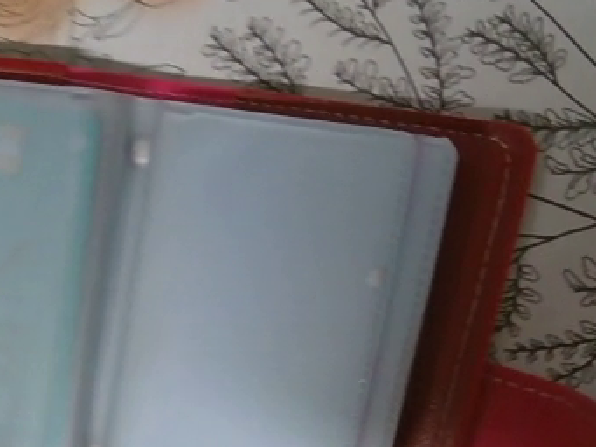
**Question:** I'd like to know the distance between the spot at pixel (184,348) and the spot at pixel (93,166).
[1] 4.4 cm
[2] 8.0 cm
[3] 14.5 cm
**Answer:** 1

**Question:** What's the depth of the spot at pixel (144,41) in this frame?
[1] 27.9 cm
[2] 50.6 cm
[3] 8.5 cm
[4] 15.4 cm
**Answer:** 4

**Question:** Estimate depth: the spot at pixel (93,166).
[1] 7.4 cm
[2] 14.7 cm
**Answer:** 2

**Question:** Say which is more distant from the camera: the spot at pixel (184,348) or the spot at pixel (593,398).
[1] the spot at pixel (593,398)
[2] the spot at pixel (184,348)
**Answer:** 2

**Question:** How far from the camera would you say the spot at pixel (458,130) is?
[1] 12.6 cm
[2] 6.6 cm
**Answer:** 1

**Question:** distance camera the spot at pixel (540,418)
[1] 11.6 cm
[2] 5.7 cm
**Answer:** 1

